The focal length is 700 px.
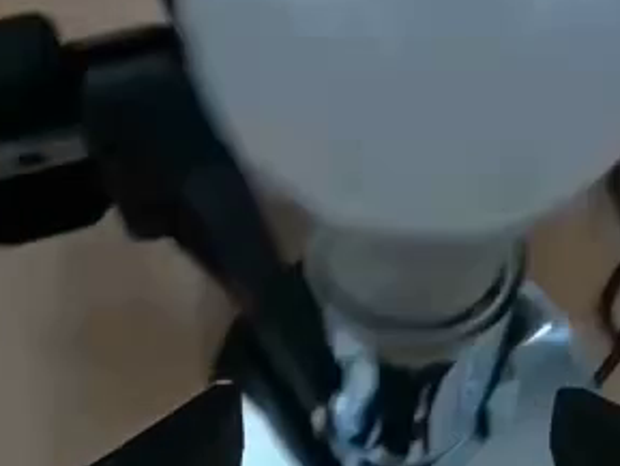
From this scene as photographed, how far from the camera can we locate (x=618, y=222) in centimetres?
24.7

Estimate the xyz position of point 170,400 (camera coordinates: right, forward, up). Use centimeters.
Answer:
(-4.3, 21.1, -5.2)

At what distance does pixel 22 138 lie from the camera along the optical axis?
0.547 ft

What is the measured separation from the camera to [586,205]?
0.254 m

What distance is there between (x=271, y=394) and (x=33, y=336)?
0.321ft

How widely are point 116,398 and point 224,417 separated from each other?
0.443 feet

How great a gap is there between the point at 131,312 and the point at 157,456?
16.2 centimetres

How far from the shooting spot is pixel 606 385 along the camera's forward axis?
0.678 ft

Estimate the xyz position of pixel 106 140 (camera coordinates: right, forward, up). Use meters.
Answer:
(-0.047, 0.164, 0.021)

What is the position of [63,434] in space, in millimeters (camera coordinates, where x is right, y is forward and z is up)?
(-75, 207, -62)

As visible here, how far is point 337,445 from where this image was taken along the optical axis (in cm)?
16.9

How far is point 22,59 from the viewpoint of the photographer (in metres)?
0.158

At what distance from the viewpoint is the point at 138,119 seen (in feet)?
0.532

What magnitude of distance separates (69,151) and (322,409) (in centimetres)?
9.0

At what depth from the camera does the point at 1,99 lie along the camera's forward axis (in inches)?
6.21

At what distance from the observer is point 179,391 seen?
8.40 inches
